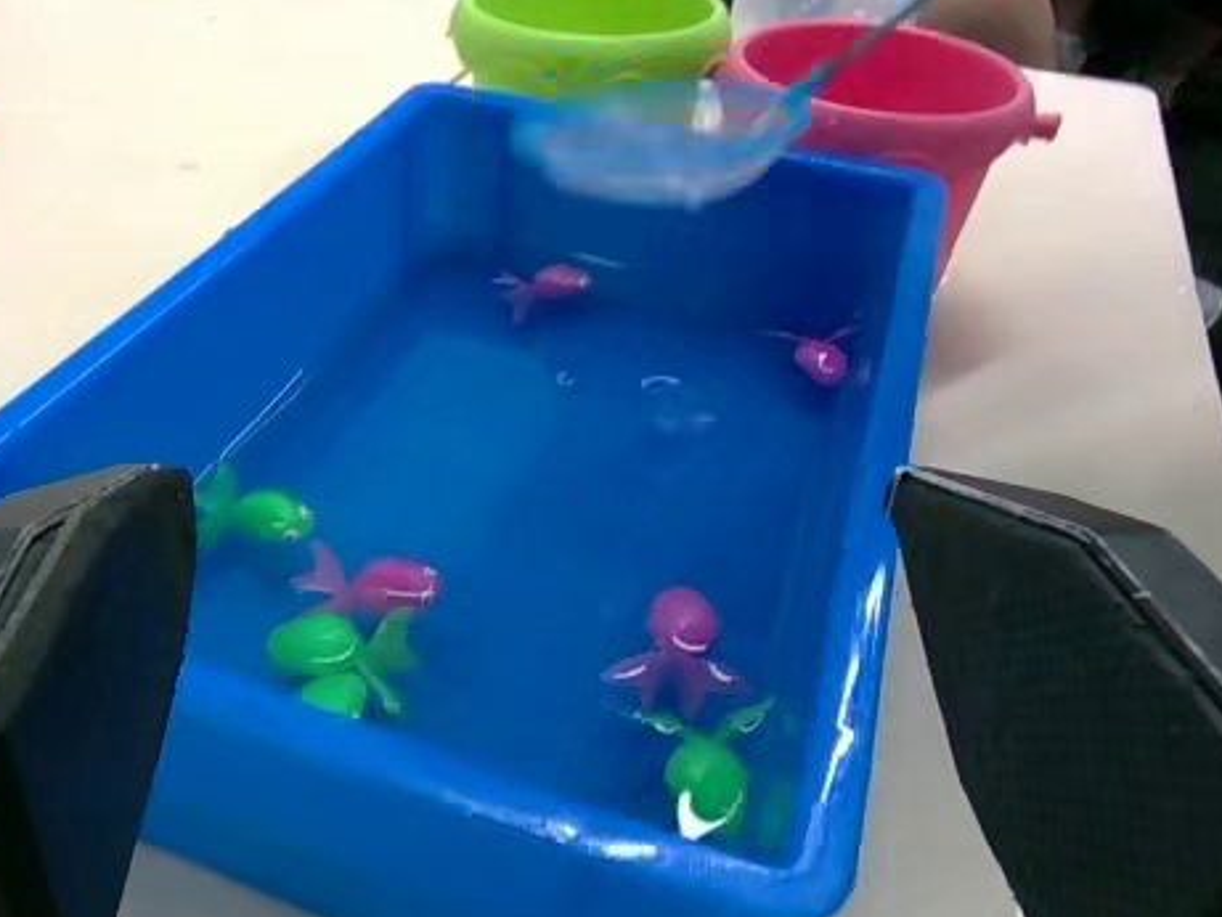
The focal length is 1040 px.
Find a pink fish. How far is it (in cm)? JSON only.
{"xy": [393, 581], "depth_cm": 26.0}
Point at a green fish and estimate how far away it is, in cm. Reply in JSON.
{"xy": [322, 647], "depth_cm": 23.9}
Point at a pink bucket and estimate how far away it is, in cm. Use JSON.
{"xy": [939, 125], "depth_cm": 32.4}
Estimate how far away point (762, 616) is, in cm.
26.3
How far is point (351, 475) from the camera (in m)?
0.30
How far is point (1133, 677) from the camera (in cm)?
6.4
